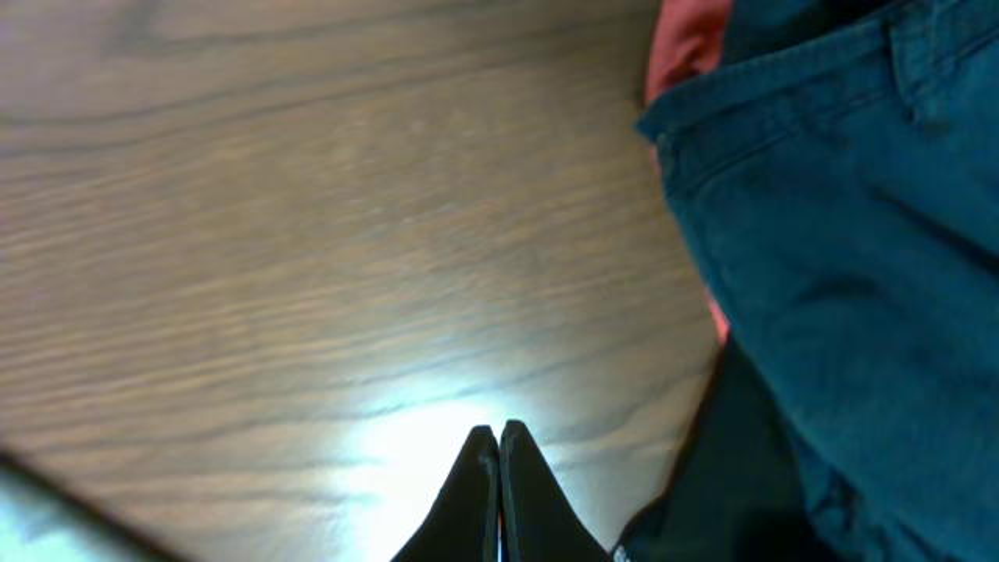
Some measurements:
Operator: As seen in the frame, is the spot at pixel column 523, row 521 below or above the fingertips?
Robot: below
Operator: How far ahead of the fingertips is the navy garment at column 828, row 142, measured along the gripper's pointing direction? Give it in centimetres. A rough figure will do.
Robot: 9
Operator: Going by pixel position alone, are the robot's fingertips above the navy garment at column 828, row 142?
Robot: no
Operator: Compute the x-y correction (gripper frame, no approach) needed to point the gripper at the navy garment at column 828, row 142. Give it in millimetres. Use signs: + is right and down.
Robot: [105, -44]
